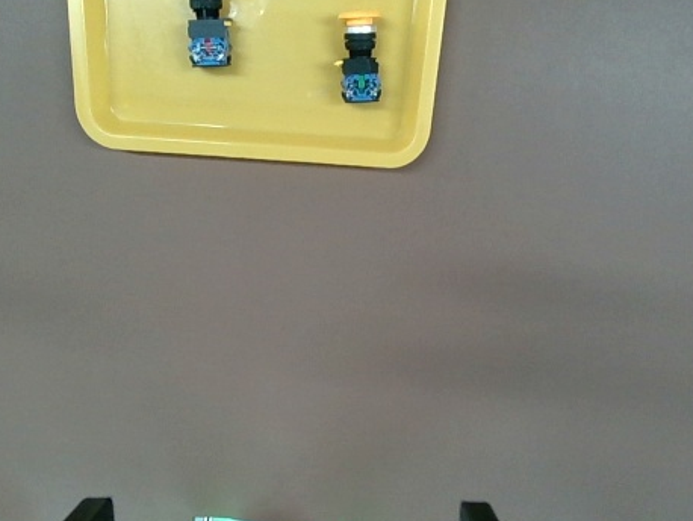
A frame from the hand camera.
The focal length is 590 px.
Camera-to-surface at (195, 138) range in cm?
57.1
Camera-to-yellow tray seen at (268, 102) range in cm?
58.0
Camera-to-surface at (102, 486) range in cm?
69.7
Camera-to-surface at (183, 220) range in cm?
60.8
Camera-to-surface at (121, 480) range in cm?
69.5
Camera-to-surface at (596, 103) range in cm?
58.8
